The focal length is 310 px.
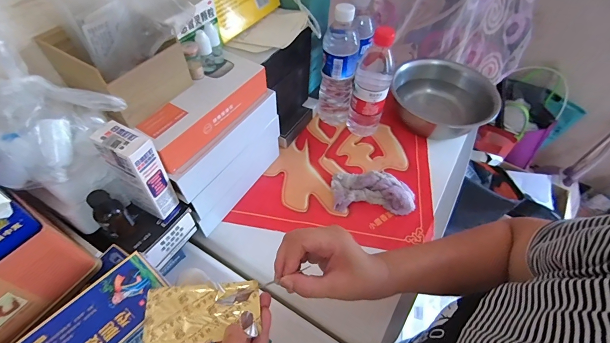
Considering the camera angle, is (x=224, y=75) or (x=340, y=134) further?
(x=340, y=134)

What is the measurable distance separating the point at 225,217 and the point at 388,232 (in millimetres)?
265

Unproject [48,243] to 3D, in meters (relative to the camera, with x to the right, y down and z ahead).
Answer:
(-0.239, 0.067, 0.285)

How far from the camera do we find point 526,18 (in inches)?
31.33

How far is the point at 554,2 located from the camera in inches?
44.47

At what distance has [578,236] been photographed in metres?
0.272

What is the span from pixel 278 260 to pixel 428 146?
441 mm

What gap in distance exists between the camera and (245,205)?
20.15 inches

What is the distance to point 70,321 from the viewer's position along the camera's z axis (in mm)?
271

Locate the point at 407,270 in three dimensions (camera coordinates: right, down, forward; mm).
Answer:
(115, 111, 343)

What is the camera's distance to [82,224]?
0.357 meters

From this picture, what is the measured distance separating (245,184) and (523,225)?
15.95 inches

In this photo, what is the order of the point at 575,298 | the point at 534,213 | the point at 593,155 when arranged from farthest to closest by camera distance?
1. the point at 593,155
2. the point at 534,213
3. the point at 575,298

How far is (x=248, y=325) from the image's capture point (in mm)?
292

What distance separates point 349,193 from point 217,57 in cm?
29.5

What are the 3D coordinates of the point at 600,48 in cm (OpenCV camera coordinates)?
(115.1, -47.9, 119.1)

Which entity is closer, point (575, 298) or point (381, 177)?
point (575, 298)

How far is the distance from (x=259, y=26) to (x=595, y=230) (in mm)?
490

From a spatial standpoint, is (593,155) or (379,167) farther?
(593,155)

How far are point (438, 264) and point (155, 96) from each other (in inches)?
15.20

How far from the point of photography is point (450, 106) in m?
0.631

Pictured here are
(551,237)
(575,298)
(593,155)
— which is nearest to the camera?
(575,298)

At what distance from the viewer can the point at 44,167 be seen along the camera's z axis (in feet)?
0.932
